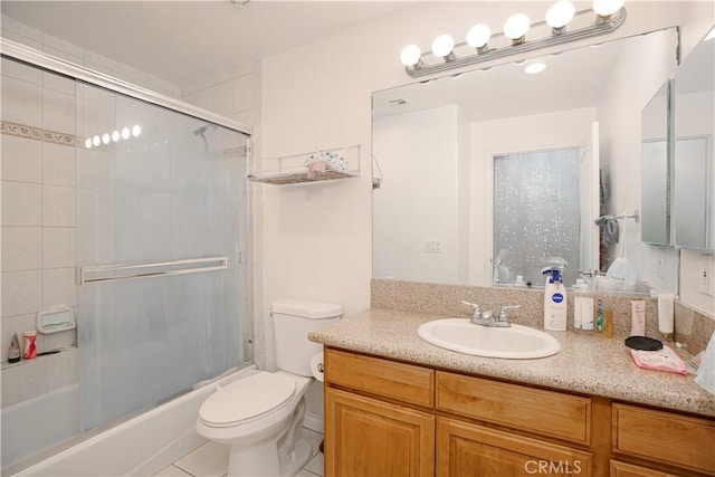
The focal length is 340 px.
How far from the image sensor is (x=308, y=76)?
6.76ft

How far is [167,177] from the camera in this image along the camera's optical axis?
190cm

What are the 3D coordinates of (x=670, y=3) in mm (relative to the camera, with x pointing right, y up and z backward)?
(1181, 885, -1270)

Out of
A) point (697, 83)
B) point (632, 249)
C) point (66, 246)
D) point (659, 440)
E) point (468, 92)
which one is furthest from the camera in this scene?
point (66, 246)

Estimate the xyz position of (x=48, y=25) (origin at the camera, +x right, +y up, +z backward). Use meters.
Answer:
(-1.74, 1.20, -1.90)

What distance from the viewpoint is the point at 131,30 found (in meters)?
1.96

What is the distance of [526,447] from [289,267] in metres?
1.55

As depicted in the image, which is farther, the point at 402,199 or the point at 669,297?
the point at 402,199

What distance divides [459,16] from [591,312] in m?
1.45

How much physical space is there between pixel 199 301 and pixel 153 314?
0.27 m

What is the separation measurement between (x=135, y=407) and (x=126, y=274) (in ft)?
2.24

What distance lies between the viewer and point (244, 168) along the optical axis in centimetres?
229

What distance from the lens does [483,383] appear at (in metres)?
1.07

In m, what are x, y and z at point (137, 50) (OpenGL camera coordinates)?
(-1.41, 1.21, -2.17)

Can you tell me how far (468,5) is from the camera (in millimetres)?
1592

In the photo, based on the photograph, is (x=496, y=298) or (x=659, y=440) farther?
(x=496, y=298)

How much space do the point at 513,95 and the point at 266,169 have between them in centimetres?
151

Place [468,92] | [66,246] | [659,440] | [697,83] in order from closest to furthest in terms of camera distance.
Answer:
[659,440] < [697,83] < [468,92] < [66,246]

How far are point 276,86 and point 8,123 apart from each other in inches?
57.0

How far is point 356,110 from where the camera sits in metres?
1.89

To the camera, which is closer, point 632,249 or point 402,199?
point 632,249

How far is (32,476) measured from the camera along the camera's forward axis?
1302 millimetres

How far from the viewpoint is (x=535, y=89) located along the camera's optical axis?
1491 mm
